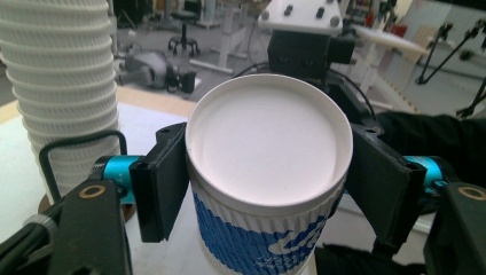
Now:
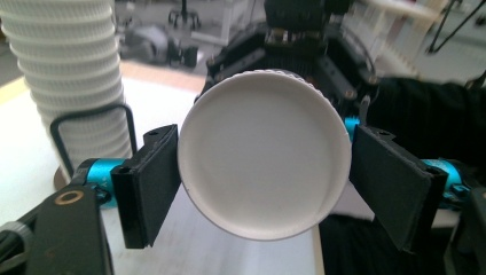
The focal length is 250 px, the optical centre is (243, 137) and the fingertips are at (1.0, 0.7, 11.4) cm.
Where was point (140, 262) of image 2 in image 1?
out of view
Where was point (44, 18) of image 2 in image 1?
[43, 48]
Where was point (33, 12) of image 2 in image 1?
[33, 41]
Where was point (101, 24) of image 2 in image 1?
[100, 53]
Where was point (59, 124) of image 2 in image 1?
[49, 150]
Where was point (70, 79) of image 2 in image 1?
[64, 106]
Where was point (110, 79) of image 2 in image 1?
[105, 106]
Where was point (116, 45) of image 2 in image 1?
[114, 73]
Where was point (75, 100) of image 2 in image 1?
[67, 127]
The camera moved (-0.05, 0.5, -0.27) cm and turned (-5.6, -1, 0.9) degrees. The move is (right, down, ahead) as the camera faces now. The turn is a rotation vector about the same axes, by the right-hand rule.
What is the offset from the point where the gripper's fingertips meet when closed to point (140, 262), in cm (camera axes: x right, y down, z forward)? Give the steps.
In image 1: out of view, so can't triangulate
Depth by eye ≈ 25.0 cm
Right of the camera ≈ -10.4 cm
Down from the camera ≈ 12.7 cm
From the fingertips = (right, down, depth) - fingertips = (-10.4, 12.7, 25.0) - (1.0, 0.7, 11.4) = (-11.4, 12.0, 13.6) cm
If I closed now, would that point be between the fingertips? no
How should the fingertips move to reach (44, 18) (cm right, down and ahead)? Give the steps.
In image 1: (43, 48)
Lens distortion: small
Without the rotation = (43, 48) rotated by (5.6, 1, -0.9) degrees = (41, 24)
Disparity in y = 24 - 18 = 6 px, too small to triangulate
Depth by eye ≈ 17.6 cm
Right of the camera ≈ -14.2 cm
Down from the camera ≈ -8.4 cm
From the fingertips = (right, down, depth) - fingertips = (-14.2, -8.4, 17.6) - (1.0, 0.7, 11.4) = (-15.2, -9.1, 6.2) cm
If I closed now, would that point be between the fingertips? no
